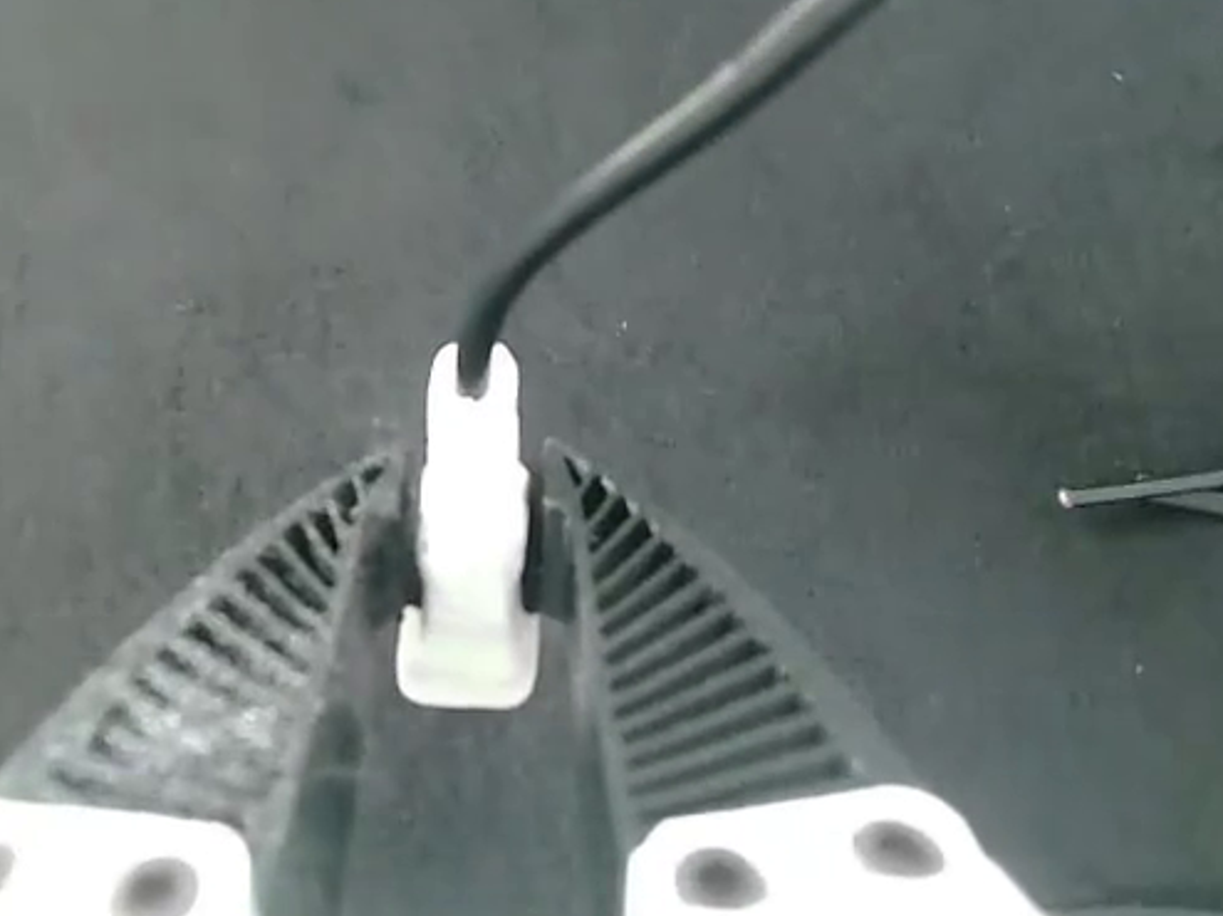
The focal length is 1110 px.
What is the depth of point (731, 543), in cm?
21.1
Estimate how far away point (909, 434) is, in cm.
21.0
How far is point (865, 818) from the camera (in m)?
0.079
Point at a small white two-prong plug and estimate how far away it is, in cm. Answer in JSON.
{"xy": [464, 578], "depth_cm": 12.5}
